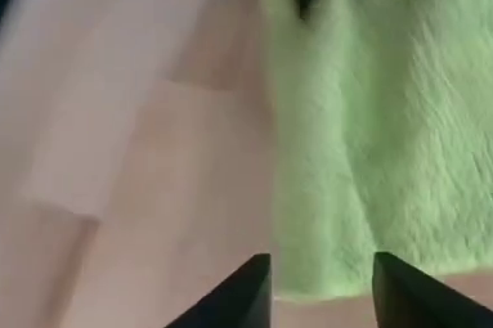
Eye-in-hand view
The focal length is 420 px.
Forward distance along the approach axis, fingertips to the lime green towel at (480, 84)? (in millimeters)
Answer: Close to 71 mm.
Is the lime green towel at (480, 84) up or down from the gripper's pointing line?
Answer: Move the gripper up.
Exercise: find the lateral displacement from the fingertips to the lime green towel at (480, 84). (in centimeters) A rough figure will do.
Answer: Approximately 7 cm to the right.
